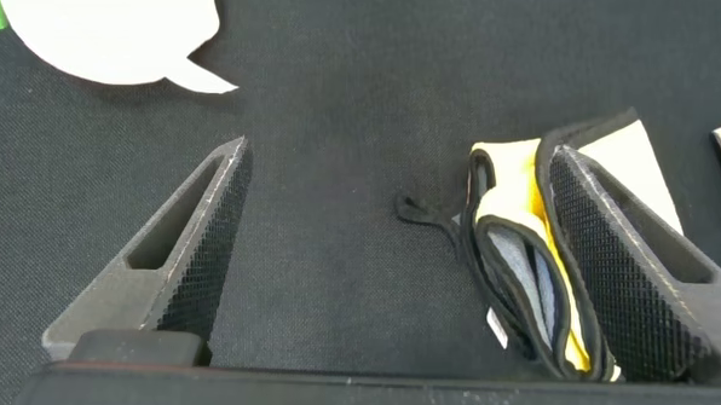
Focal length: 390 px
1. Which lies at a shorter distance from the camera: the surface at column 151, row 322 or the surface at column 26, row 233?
surface at column 151, row 322
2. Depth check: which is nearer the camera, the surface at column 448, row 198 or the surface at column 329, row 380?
surface at column 329, row 380
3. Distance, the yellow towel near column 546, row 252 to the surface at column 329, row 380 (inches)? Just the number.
9.5
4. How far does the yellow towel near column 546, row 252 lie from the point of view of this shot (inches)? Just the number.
10.0
